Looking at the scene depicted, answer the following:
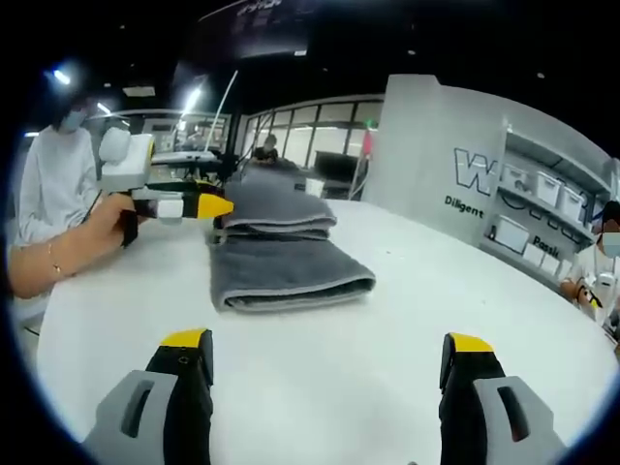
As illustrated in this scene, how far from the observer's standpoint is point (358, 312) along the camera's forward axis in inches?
8.67

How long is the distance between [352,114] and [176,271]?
166.11 inches

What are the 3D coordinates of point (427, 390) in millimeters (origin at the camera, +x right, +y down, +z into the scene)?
(91, 128, 123)

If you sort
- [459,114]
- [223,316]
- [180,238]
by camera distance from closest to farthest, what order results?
[223,316]
[180,238]
[459,114]

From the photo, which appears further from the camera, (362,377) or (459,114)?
(459,114)

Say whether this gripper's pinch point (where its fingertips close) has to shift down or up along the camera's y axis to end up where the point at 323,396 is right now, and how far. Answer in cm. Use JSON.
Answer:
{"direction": "down", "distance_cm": 5.6}

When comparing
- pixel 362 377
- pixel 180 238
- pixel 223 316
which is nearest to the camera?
pixel 362 377

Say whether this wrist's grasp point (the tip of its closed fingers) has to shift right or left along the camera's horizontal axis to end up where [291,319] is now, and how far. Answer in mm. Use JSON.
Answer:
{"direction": "left", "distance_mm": 41}

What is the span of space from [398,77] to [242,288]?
332.2cm

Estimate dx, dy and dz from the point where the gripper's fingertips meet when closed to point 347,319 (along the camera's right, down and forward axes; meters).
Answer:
(0.016, 0.027, 0.078)

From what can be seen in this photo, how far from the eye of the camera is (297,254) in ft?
0.893

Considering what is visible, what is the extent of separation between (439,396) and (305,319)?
0.498 feet

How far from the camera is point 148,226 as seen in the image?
0.966ft

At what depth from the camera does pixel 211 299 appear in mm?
184

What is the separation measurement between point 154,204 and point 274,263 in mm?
160

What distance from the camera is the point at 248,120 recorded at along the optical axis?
5.691 metres

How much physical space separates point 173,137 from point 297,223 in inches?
219.90

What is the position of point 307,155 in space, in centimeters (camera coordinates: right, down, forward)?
(-31.1, -197.7, 440.8)

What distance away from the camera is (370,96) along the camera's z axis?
3.042 meters

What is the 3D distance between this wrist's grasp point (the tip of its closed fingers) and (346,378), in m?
0.054

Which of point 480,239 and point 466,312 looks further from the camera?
point 480,239

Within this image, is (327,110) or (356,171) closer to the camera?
(356,171)

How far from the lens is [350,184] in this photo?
9.419 feet

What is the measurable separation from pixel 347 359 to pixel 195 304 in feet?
0.503

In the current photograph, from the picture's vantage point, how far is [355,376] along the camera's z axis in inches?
5.41

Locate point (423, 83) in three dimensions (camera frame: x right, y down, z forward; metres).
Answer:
(1.415, -2.178, 1.925)

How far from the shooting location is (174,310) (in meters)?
0.152
